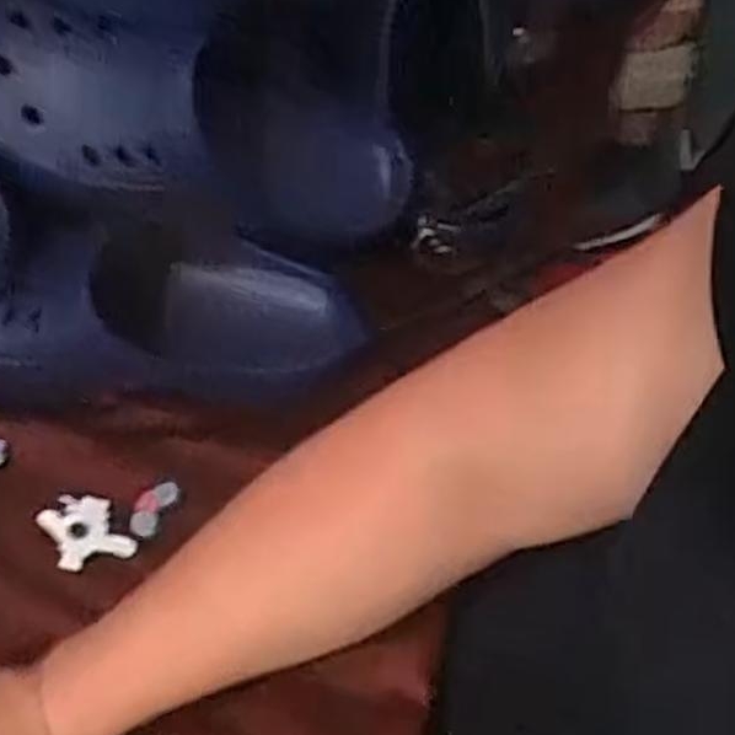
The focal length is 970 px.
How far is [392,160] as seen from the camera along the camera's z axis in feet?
2.026

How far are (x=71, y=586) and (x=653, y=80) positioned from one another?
0.659 meters

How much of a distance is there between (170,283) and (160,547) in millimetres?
153

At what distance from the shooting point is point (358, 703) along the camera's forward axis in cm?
50.0

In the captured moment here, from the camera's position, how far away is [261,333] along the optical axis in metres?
0.583

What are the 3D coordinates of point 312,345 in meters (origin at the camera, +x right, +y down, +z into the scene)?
(-0.034, -0.013, 0.595)

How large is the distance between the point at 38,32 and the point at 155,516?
0.274m

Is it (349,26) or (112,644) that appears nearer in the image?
(112,644)

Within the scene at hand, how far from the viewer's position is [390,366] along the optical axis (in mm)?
609

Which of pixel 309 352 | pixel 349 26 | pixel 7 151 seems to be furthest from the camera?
pixel 349 26

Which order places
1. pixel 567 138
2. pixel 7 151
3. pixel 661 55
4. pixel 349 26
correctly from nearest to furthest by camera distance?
1. pixel 7 151
2. pixel 349 26
3. pixel 661 55
4. pixel 567 138

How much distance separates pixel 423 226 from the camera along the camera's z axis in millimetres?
624

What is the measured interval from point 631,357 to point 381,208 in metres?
0.315

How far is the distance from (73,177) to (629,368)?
1.157ft

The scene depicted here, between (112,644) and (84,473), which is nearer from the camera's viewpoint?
(112,644)

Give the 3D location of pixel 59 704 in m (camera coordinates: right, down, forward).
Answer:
(-0.133, 0.145, 0.403)

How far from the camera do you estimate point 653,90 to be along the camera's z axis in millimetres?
894

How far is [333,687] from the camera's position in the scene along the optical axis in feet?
1.639

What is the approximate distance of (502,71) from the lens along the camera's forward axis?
2.655 ft

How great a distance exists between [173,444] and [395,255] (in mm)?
181

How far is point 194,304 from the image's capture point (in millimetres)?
569

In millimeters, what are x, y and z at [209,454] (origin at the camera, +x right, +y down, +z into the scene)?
(-95, 52, 577)

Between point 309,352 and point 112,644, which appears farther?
point 309,352
